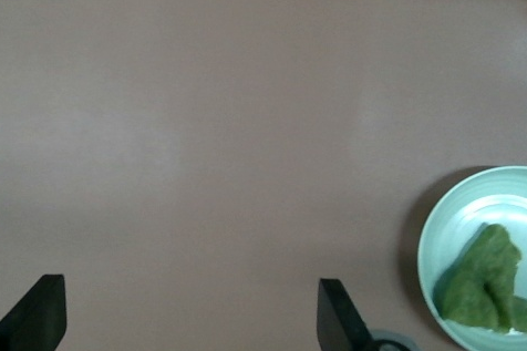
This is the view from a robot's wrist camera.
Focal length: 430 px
Work out how far left or right the plate at pixel x=524, y=198 is from the claw. (in centimetres)
right 33.0 cm
remaining end effector advance to the plate at pixel x=524, y=198? (in centimetres)
28.2 cm
